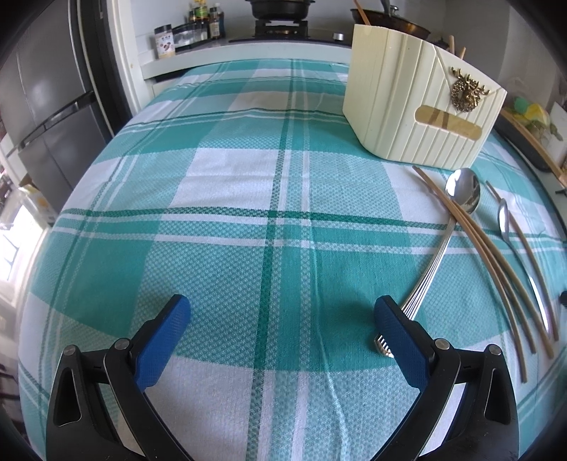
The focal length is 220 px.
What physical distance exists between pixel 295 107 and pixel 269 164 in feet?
0.422

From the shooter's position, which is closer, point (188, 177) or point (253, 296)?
point (253, 296)

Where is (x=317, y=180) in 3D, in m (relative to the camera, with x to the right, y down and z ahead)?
(0.028, -0.042, 0.166)

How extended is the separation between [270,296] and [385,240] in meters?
0.084

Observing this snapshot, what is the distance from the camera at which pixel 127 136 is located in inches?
8.96

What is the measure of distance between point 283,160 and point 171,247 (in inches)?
4.50

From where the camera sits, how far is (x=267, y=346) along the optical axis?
9.9 cm

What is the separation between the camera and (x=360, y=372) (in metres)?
0.090

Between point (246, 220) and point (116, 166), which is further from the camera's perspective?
point (116, 166)

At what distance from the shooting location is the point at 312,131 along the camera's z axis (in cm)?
21.0

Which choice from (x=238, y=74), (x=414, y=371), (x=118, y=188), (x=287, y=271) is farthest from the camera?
(x=238, y=74)

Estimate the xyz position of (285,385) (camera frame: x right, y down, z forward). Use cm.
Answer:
(0.2, 7.3, 8.8)

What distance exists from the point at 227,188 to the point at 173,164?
7.0cm

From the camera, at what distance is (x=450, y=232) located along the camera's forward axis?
0.139m

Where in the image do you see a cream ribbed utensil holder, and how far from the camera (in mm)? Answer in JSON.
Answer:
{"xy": [414, 114], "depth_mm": 142}

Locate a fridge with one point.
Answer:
(42, 106)

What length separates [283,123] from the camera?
0.719 ft

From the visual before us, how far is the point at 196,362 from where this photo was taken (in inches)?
3.63

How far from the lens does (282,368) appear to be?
0.093 meters
